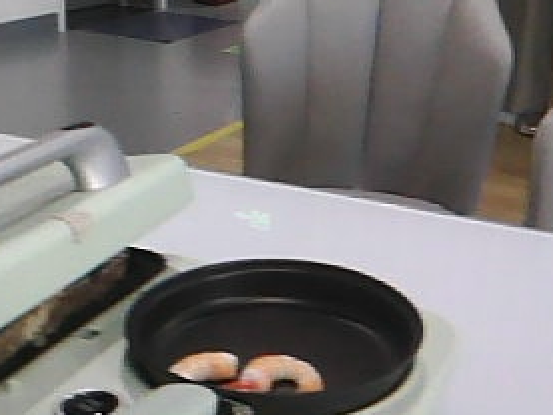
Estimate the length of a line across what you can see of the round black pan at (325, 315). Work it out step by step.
Real size ≈ 15.6 cm
Opposite edges: (129, 340), (419, 340)
Size in pixels = 419 - 129 = 290 px
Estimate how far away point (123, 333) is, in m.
0.557
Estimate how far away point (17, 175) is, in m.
0.495
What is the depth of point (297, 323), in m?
0.592
